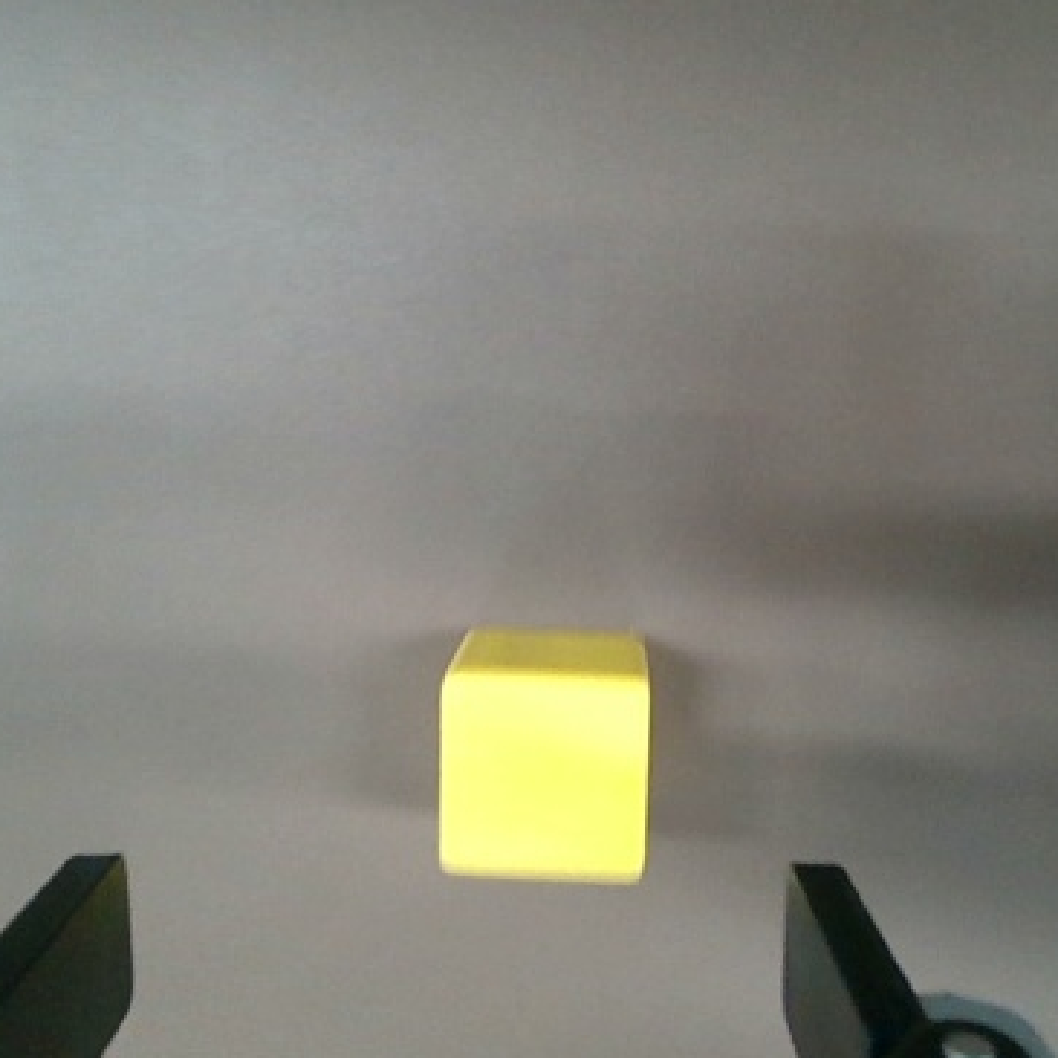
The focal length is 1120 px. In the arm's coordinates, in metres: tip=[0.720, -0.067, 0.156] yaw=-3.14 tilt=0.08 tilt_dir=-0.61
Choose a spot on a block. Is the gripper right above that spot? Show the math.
Block: at (544, 709)
Where the gripper would land: (521, 707)
Gap right in the picture ≈ 0.006 m
Gap up in the picture ≈ -0.001 m
Picture right, in the arm's axes = (cos(yaw), sin(yaw)) = (cos(-3.14), sin(-3.14)) = (-1.000, -0.002)
Picture up, in the arm's axes = (-sin(yaw), cos(yaw)) = (0.002, -1.000)
Move = gap right · picture right + gap up · picture up = 0.006 · (-1.000, -0.002) + (-0.001) · (0.002, -1.000) = (-0.006, 0.001) m
Target = tip + move = (0.720, -0.067) + (-0.006, 0.001) = (0.714, -0.066) m
Distance to move = √((-0.006)² + 0.001²) = 0.006 m
Lined up (within 0.02 m)? 0.006 < 0.02, so yes
